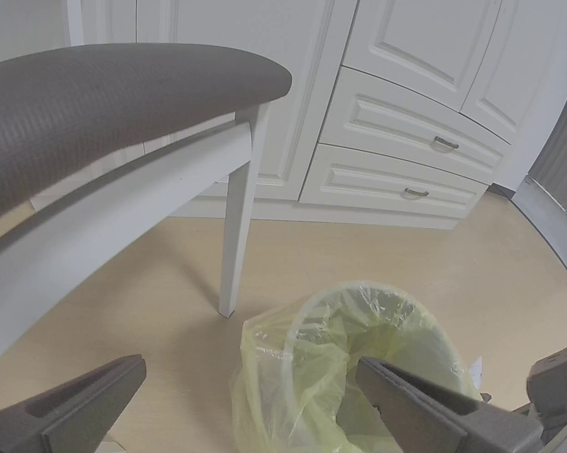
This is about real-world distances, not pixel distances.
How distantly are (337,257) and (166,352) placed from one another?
0.501 m

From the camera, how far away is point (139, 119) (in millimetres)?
79

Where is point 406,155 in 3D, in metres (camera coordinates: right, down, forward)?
(0.352, -0.205, 0.636)

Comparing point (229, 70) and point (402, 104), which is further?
point (402, 104)

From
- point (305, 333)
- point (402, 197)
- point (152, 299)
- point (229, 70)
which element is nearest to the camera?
point (229, 70)

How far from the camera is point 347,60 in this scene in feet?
1.437

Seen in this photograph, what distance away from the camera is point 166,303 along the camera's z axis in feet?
1.441

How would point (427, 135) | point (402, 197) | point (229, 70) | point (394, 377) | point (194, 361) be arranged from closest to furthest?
1. point (394, 377)
2. point (229, 70)
3. point (194, 361)
4. point (427, 135)
5. point (402, 197)

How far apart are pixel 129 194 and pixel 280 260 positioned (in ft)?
1.683

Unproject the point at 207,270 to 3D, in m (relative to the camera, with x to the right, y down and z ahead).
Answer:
(-0.179, 0.103, 0.530)

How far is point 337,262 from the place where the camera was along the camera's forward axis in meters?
0.659

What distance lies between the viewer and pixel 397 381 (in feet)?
0.219

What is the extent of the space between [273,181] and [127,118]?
0.548 m

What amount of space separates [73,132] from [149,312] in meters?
0.461

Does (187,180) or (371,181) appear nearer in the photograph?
(187,180)

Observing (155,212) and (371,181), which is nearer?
(155,212)

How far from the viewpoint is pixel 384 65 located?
45.4cm

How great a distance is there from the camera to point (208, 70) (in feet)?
0.365

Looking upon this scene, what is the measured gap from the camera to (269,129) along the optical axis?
51.6cm

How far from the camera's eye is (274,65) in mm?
168

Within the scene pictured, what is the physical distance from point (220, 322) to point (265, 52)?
542mm

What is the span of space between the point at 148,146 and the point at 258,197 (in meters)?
0.314

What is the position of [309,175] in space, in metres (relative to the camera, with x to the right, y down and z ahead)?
(0.069, -0.134, 0.625)
